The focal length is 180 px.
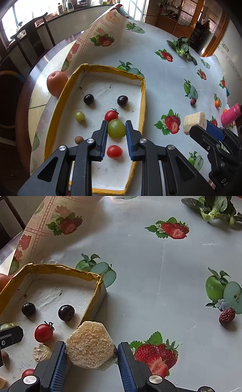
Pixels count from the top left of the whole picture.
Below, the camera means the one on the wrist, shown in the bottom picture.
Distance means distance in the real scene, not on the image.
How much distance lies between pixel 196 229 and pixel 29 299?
1.282 ft

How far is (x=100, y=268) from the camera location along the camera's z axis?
34.4 cm

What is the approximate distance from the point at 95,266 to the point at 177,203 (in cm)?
27.1

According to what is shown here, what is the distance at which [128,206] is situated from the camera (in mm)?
406

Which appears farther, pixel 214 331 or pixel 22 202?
pixel 22 202

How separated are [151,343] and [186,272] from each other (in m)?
0.142

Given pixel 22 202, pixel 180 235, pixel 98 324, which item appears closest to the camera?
pixel 98 324

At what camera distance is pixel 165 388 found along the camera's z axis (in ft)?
0.231

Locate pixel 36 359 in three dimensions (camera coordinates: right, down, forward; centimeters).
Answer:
(-12.8, 10.3, 23.7)

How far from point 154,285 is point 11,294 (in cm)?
28.2

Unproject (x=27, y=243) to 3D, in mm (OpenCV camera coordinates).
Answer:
(-230, -131, 389)

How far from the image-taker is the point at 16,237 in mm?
632

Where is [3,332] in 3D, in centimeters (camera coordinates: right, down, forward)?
(-11.7, 3.9, 14.7)

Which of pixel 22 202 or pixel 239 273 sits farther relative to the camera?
pixel 22 202

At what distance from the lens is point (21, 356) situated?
25.7 cm

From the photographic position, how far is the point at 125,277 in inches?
12.73

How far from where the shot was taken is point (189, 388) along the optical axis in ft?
0.655

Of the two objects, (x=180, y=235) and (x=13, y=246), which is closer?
(x=180, y=235)

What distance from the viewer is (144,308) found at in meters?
0.286

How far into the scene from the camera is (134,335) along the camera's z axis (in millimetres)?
262

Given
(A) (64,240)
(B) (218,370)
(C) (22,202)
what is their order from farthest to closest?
(C) (22,202) → (A) (64,240) → (B) (218,370)

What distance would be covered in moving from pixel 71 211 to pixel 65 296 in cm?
25.0

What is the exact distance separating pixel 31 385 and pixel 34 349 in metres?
0.212
